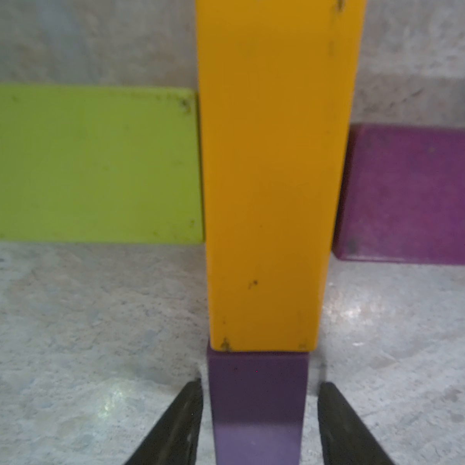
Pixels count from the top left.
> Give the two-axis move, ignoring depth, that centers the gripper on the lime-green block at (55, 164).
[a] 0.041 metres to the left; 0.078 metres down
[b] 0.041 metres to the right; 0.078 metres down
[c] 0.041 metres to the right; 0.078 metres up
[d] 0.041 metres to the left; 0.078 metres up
[d]
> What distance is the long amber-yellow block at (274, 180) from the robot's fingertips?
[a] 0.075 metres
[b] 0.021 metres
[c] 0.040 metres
[a]
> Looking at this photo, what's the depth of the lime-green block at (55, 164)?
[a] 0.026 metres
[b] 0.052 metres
[b]
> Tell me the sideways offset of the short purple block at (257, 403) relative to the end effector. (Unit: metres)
0.001 metres to the left
